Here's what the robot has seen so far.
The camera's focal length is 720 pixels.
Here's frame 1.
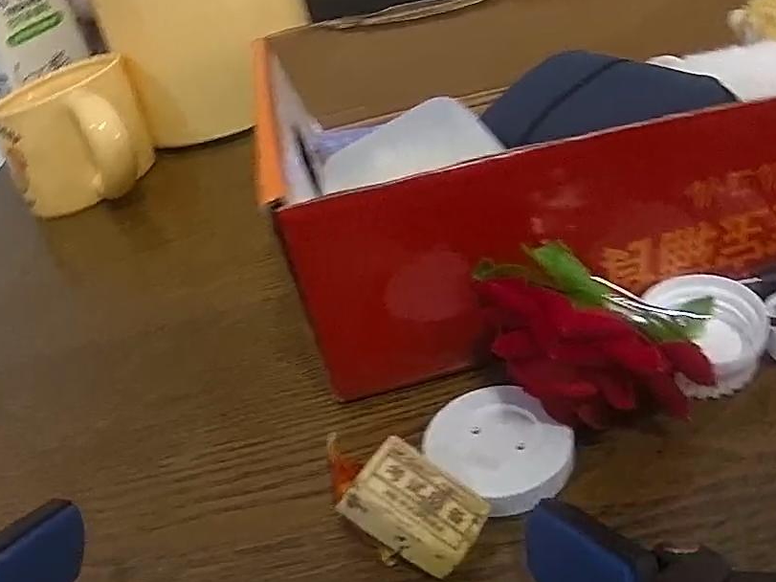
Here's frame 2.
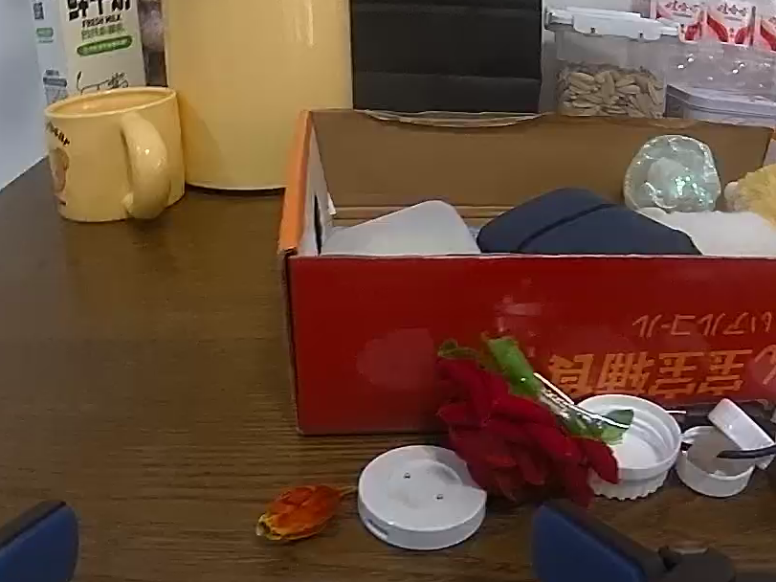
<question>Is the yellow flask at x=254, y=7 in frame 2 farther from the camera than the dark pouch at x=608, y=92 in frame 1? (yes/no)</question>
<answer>Yes</answer>
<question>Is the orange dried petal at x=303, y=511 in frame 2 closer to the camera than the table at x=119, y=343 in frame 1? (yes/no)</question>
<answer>Yes</answer>
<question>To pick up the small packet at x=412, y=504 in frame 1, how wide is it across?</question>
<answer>2.4 cm</answer>
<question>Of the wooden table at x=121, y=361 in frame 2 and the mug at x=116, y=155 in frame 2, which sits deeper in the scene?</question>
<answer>The mug</answer>
